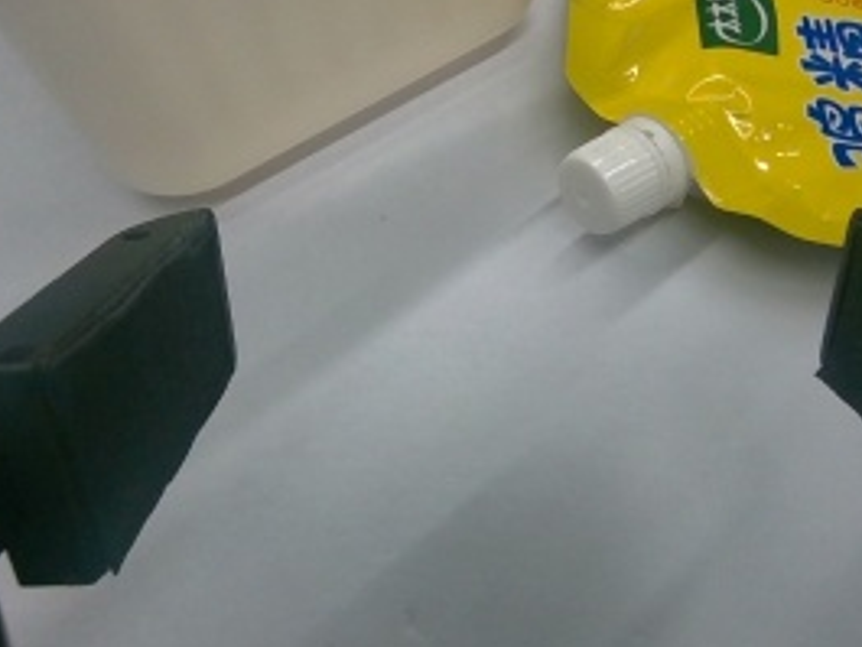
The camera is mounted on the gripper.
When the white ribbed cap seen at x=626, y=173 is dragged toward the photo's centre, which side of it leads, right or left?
left
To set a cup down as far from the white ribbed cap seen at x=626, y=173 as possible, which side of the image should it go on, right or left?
left
